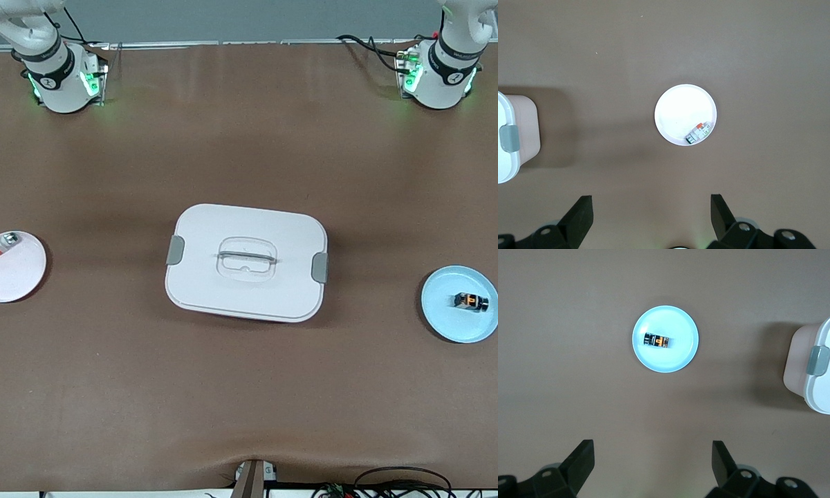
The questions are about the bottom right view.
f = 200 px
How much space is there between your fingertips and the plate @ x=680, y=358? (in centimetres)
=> 44.0 cm
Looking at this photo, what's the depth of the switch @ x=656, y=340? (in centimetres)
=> 54.5 cm
